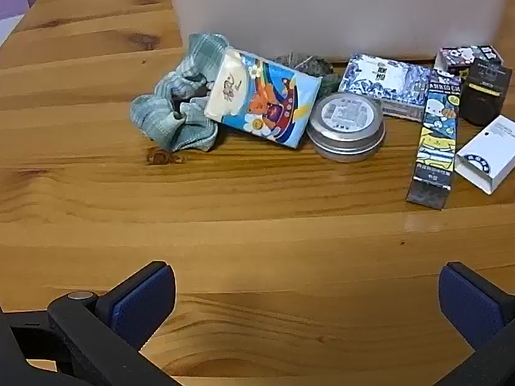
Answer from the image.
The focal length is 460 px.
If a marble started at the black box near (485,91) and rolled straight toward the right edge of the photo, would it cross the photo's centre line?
no
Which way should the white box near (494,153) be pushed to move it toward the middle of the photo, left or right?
left
